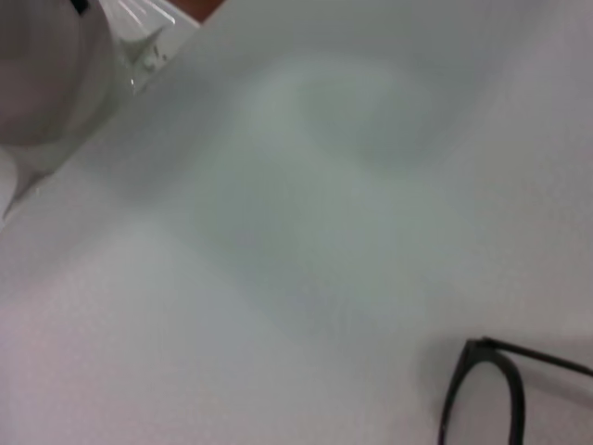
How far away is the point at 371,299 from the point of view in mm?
237

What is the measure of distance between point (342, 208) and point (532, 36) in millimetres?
117

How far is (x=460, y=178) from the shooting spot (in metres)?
0.24

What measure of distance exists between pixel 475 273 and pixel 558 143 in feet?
0.22

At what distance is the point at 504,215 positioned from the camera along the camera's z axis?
24.4cm

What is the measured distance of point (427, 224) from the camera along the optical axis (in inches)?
9.50

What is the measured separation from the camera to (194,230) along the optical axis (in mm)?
235

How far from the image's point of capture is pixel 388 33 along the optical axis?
252 mm

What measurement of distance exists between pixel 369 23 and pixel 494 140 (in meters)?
0.08

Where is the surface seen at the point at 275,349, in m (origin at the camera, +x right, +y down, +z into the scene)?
(-0.011, 0.051, 0.232)

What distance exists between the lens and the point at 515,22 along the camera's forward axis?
0.26 meters

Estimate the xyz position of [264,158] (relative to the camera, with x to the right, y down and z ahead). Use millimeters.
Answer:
(-16, -28, 240)

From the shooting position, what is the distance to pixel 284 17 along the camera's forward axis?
250 millimetres

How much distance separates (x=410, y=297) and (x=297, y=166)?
7.4 centimetres

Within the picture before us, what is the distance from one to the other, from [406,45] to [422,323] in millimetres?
122

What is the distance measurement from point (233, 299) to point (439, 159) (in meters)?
0.11

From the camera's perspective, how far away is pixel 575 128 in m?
0.25

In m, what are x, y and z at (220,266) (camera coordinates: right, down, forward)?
(-0.035, 0.018, 0.235)
